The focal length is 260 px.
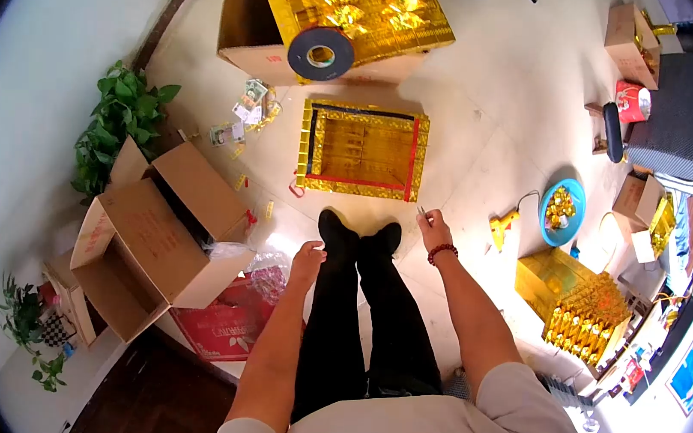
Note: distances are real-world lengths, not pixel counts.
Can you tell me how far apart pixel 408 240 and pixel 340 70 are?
855 mm

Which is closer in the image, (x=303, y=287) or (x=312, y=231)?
(x=303, y=287)

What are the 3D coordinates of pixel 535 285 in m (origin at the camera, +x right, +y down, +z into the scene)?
(0.917, 0.340, 1.006)

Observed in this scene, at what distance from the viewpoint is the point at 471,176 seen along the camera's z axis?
1.06 meters

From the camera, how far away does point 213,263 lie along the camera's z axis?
0.85m

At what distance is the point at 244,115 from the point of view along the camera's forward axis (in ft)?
3.04

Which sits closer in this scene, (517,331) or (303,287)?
(303,287)

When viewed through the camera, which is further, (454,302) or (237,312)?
(237,312)

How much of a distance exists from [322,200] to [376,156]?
0.917 ft

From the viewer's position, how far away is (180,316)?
4.404 feet

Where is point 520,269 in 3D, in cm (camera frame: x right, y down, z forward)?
(91.0, 27.9, 113.7)

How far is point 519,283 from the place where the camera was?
116.1 cm

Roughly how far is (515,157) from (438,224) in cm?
80.0

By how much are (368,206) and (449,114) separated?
0.51 metres

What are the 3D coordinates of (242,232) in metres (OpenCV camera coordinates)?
(-0.456, 0.070, 1.085)

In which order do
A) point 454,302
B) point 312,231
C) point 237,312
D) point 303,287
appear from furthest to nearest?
point 237,312 > point 312,231 > point 303,287 > point 454,302

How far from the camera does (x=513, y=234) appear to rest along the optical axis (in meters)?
1.11

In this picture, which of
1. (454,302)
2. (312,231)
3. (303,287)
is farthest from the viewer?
(312,231)

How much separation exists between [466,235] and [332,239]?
0.61 m

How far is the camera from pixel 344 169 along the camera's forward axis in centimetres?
100.8

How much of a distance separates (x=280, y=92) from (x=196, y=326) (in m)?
1.44

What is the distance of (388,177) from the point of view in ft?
3.28

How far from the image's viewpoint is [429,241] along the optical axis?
55.6 centimetres
